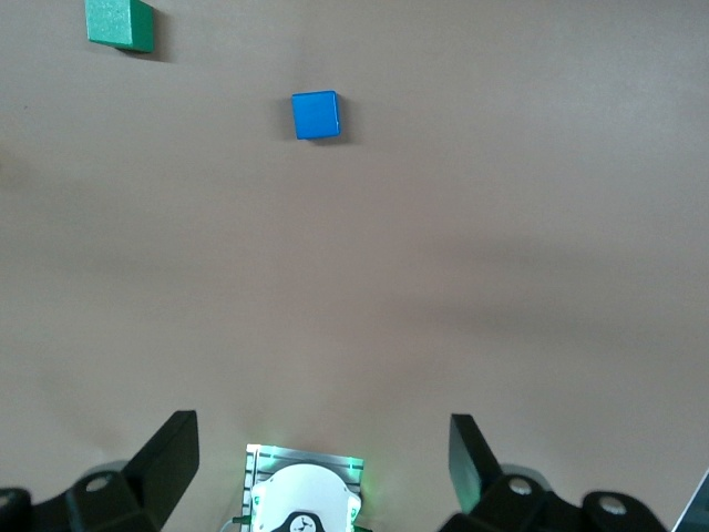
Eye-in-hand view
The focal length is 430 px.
Operator: Is the blue cube at (x=316, y=115) right of the gripper or left of it?
Robot: Left.
Operator: Would the blue cube at (x=316, y=115) remain out ahead of the end effector after it moves 80 cm forward?
Robot: No.
